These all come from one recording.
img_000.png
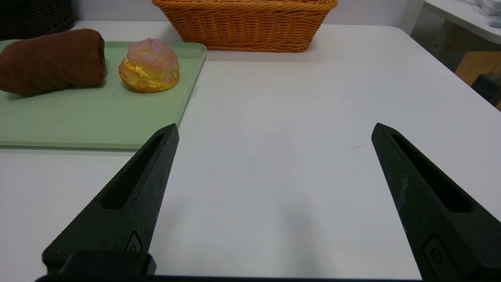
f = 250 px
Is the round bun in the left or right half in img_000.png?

Left

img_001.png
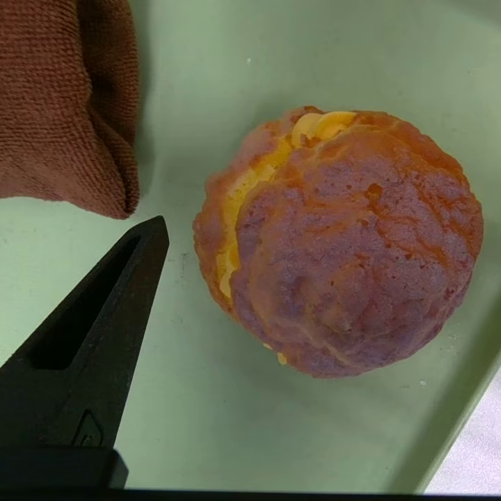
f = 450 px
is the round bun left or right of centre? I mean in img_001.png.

Right

